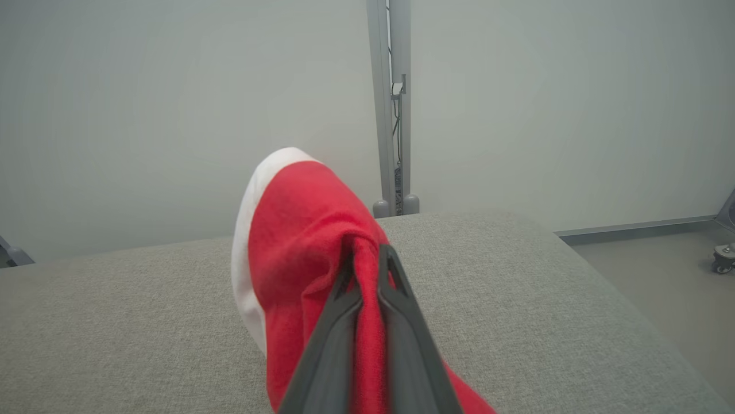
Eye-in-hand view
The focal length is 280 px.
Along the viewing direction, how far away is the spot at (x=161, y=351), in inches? approx. 9.2 inches
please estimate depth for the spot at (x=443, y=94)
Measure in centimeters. approx. 56.0 centimeters
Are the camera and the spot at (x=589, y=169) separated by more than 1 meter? nope
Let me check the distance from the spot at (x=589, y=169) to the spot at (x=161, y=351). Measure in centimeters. approx. 86.7 centimeters
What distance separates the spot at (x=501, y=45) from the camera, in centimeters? approx. 51.8 centimeters
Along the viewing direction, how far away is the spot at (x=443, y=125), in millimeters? approx. 594 millimeters
